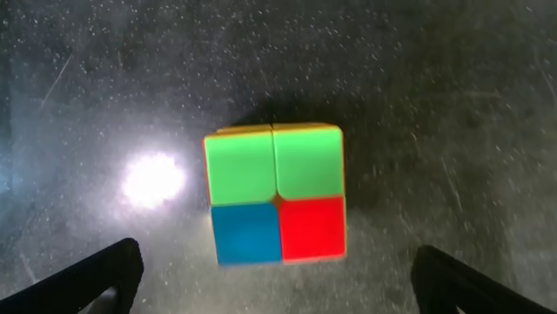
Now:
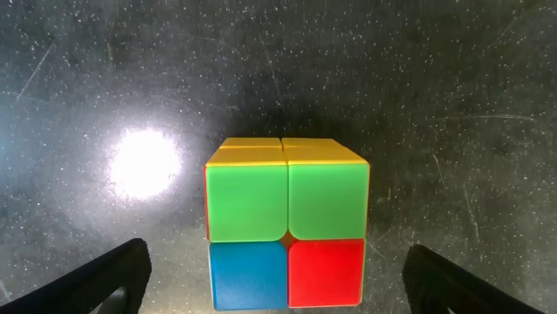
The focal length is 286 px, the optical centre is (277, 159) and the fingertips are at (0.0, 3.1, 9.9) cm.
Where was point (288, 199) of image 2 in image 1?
[275, 163]
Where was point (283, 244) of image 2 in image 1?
[274, 205]
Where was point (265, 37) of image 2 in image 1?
[252, 37]
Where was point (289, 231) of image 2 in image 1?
[278, 191]
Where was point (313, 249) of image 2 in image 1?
[299, 206]
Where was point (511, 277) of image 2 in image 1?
[496, 244]
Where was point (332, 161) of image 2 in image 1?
[311, 128]
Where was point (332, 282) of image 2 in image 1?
[318, 236]
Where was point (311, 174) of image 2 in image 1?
[292, 139]
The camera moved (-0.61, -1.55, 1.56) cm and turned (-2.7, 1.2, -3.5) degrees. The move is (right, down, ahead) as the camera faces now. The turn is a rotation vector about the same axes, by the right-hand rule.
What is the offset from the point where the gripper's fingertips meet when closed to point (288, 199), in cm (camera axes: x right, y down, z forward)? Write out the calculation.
Same point in image 1: (275, 163)
Lens distortion: small
With the camera's turn undone = (275, 163) rotated by (2.7, -1.2, 3.5) degrees = (269, 149)
Disparity in y = 149 − 199 = -50 px
Pixels from centre = 149 − 159 = -10 px
Depth = (focal length × move down − pixels from centre × move ahead) / disparity = (286 × (-1.55) − (-10) × 1.56) / (-50) = (-443.3 − (-15.6)) / (-50) = -427.7 / (-50) = 8.6 cm
Right of the camera = (x − centre x) × depth / focal length = (288 − 277) × 8.6 / 286 = 0.3 cm
Down from the camera = (y − centre y) × depth / focal length = (199 − 159) × 8.6 / 286 = 1.2 cm
From the fingertips = (right, down, depth) − fingertips = (0.3, 1.2, 8.6) − (0.0, 3.1, 9.9) = (0.3, -1.9, -1.3) cm
Between the fingers? no
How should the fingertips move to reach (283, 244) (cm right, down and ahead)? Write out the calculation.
Same point in image 1: (274, 205)
Lens distortion: small
With the camera's turn undone = (274, 205) rotated by (2.7, -1.2, 3.5) degrees = (266, 191)
Disparity in y = 191 − 244 = -53 px
Pixels from centre = 191 − 159 = 32 px
Depth = (focal length × move down − pixels from centre × move ahead) / disparity = (286 × (-1.55) − 32 × 1.56) / (-53) = (-443.3 − 49.92) / (-53) = -493.22 / (-53) = 9.3 cm
Right of the camera = (x − centre x) × depth / focal length = (283 − 277) × 9.3 / 286 = 0.2 cm
Down from the camera = (y − centre y) × depth / focal length = (244 − 159) × 9.3 / 286 = 2.8 cm
From the fingertips = (right, down, depth) − fingertips = (0.2, 2.8, 9.3) − (0.0, 3.1, 9.9) = (0.2, -0.3, -0.6) cm
Between the fingers? yes
